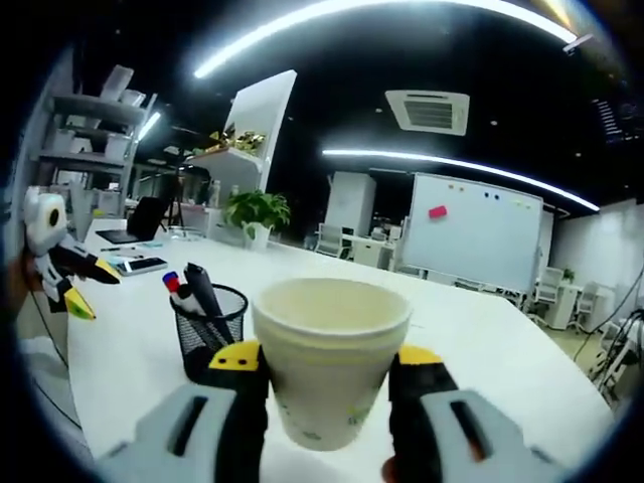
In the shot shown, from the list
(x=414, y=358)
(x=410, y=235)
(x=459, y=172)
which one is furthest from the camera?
(x=459, y=172)

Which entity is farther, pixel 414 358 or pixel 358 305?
pixel 358 305

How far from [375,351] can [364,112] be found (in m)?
3.297

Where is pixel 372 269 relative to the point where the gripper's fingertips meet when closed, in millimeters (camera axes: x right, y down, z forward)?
(197, 83, 916)

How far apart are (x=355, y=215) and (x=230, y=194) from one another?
4.882 metres

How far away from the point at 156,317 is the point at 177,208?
3.598 feet

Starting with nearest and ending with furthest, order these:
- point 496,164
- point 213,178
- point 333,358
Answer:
1. point 333,358
2. point 213,178
3. point 496,164

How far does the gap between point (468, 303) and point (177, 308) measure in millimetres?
838

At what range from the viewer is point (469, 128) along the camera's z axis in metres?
2.236

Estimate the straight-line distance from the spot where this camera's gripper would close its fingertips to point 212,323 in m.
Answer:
0.123

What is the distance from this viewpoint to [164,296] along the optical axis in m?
0.324

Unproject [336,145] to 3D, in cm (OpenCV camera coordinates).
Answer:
(11.2, -198.9, 408.7)

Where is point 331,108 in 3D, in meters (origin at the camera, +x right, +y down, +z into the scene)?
(0.005, -2.000, 2.739)

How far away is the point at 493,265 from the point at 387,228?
495.5 centimetres

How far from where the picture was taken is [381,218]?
6016 millimetres

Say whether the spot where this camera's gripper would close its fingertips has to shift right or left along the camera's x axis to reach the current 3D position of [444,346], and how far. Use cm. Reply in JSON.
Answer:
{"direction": "right", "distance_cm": 21.2}

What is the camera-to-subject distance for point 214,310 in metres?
0.167

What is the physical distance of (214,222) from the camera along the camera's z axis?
1.068m

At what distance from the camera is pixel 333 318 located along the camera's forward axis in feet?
0.353

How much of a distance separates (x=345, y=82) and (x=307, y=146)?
95.23 inches

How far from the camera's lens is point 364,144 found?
12.520 feet

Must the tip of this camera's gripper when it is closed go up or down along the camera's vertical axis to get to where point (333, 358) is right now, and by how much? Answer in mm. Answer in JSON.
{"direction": "up", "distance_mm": 18}

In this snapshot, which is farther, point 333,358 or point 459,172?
point 459,172

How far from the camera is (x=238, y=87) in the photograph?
228.6cm

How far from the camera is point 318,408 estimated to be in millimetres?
71

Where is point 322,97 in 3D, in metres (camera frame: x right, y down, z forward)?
(-0.122, -2.025, 2.483)
